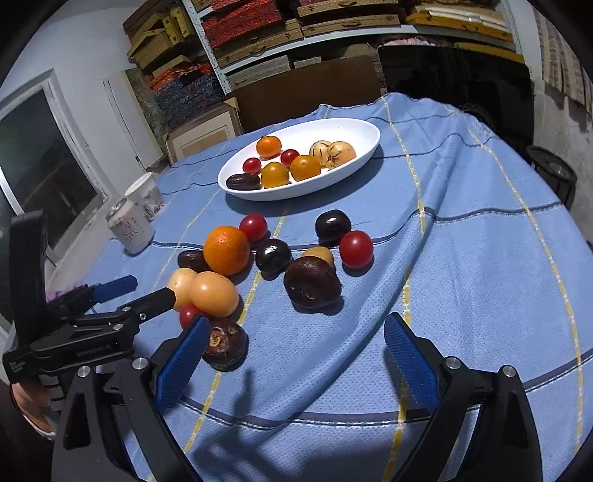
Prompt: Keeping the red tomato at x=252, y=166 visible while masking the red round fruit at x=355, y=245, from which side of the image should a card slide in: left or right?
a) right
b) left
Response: a

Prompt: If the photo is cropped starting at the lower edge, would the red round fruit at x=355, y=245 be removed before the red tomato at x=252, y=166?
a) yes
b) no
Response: a

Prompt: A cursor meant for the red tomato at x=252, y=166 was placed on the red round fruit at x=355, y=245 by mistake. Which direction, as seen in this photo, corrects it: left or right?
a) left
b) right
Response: a

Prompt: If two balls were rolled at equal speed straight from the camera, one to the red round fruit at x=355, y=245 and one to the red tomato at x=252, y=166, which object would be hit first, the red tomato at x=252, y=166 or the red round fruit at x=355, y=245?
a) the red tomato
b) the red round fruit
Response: b

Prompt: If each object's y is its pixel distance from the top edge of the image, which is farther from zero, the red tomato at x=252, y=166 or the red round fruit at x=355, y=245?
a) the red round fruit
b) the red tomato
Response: a

